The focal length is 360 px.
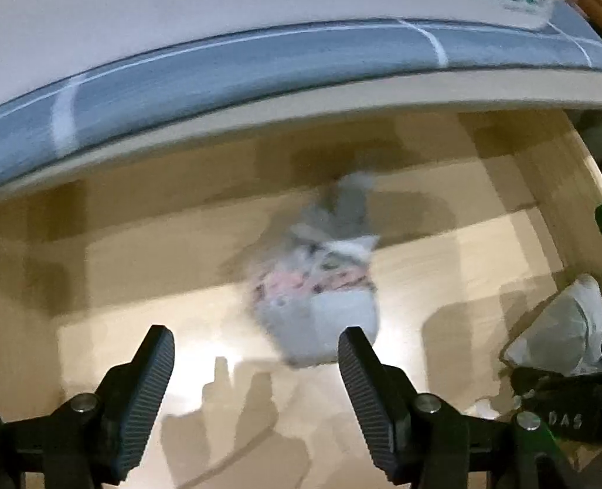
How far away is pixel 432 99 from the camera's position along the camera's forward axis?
11.0 cm

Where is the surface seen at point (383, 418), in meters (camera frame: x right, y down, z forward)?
(0.020, 0.041, 0.077)

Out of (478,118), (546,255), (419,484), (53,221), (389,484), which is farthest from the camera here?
(478,118)

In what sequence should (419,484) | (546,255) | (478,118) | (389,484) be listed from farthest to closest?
(478,118), (546,255), (389,484), (419,484)

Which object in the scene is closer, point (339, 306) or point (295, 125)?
point (295, 125)

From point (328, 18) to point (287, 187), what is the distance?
143mm

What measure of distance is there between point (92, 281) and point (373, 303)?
6.92 inches

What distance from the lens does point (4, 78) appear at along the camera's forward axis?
0.08 meters

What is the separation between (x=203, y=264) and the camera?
0.22m

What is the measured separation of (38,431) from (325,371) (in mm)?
165

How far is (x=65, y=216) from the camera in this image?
22.1 centimetres

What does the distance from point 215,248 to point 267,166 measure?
0.07m

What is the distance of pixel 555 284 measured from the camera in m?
0.24

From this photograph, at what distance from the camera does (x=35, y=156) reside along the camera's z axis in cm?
8.1

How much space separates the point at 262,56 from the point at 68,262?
0.644 ft

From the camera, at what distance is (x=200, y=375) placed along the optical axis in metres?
0.19

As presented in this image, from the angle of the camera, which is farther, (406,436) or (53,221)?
(53,221)

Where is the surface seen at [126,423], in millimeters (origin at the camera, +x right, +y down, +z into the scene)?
(-38, 41, 67)

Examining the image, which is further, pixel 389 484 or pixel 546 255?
pixel 546 255

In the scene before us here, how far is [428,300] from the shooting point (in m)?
0.23

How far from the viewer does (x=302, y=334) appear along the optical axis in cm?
19.0

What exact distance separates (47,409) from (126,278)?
0.327 feet

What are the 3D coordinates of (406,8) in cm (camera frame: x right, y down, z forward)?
(4.5, -9.2, 11.7)
